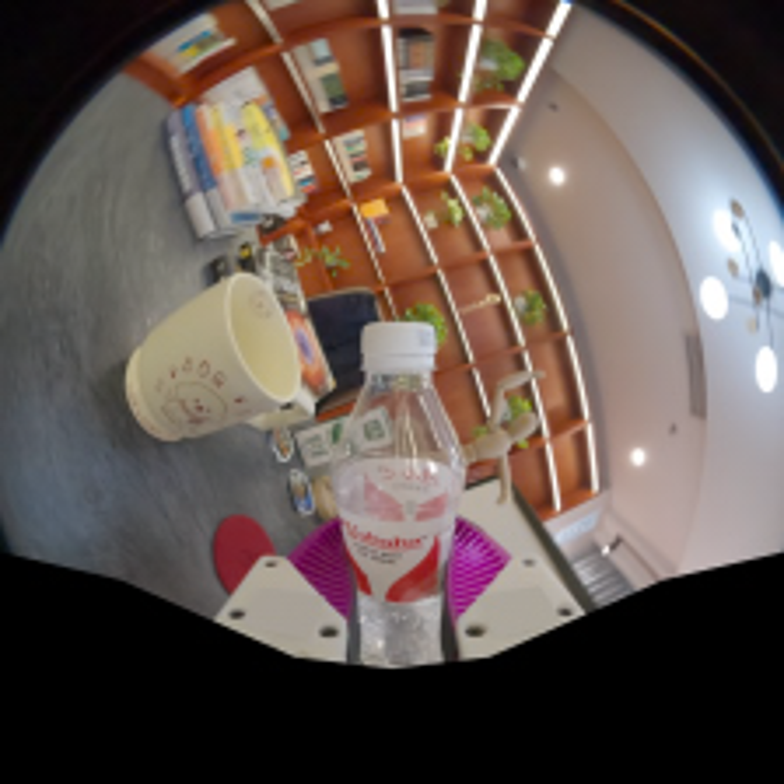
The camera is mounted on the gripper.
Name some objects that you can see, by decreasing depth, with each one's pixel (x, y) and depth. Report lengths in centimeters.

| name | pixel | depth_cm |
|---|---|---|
| wooden bookshelf | [411, 225] | 229.2 |
| green potted plant | [330, 257] | 225.6 |
| green potted plant | [421, 313] | 219.4 |
| green potted plant | [530, 306] | 219.3 |
| green potted plant | [516, 407] | 219.2 |
| green potted plant | [453, 211] | 210.9 |
| green potted plant | [491, 208] | 206.8 |
| book | [281, 274] | 42.2 |
| red round coaster | [239, 540] | 21.7 |
| cream paper cup | [229, 355] | 13.4 |

